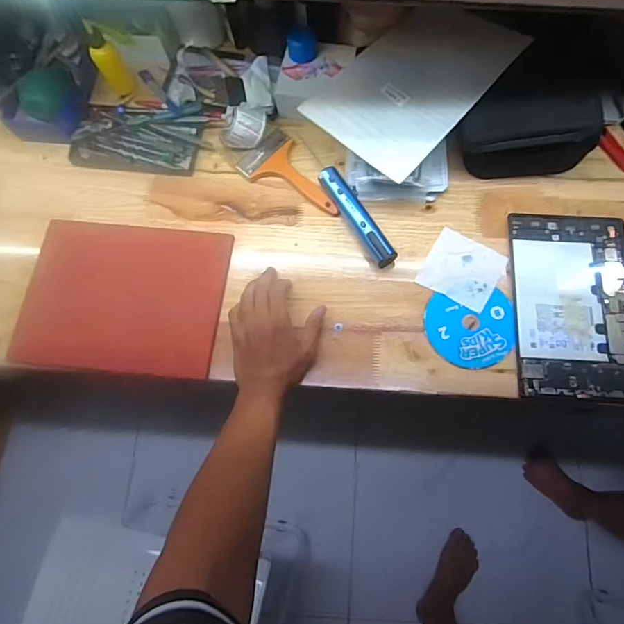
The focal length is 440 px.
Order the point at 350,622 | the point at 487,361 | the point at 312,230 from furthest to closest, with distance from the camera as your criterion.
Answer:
the point at 350,622, the point at 312,230, the point at 487,361

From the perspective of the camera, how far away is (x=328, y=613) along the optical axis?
1040mm

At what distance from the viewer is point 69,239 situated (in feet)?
2.005

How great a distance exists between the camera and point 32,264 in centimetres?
61.1

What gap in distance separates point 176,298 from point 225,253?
0.282 feet

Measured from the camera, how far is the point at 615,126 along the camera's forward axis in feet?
1.972

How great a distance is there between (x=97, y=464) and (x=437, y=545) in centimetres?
89.3

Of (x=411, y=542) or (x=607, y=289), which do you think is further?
(x=411, y=542)

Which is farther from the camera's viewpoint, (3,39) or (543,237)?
(3,39)

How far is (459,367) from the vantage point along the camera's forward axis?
0.528 metres

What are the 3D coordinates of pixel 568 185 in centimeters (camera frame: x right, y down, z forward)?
(36.2, -17.7, 59.3)

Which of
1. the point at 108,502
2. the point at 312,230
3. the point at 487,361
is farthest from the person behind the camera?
the point at 108,502

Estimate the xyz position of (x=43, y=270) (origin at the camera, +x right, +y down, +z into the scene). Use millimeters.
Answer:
(-345, -54, 602)

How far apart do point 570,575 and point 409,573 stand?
370 millimetres

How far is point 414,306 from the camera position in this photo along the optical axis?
559 millimetres

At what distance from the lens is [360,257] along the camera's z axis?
0.587 metres

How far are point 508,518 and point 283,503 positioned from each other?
1.839ft

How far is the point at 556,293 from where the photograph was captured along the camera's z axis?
53.7 cm

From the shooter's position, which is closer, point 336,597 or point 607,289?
point 607,289

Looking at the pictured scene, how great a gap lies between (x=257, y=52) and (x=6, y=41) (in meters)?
0.343

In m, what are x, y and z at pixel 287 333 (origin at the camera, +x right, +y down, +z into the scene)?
(-0.026, 0.025, 0.515)

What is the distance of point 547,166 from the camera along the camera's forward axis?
57.7cm

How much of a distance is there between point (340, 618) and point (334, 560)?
12.2cm
